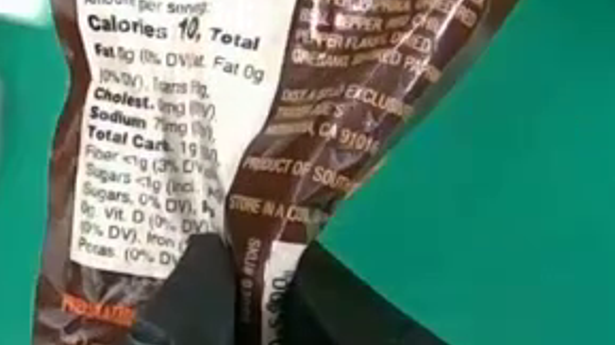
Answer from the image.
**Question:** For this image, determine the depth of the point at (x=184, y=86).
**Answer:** Looks like 10.2 centimeters.

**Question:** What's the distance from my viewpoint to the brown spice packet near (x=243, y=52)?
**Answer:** The depth is 9.9 centimeters.

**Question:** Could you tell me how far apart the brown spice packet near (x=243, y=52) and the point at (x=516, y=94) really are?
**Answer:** I'd say 22.1 centimeters.

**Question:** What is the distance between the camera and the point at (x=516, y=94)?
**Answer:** I'd estimate 29.9 centimeters.

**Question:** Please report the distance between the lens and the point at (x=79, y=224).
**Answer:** Looks like 11.1 centimeters.

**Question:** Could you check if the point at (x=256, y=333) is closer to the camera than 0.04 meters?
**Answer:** No

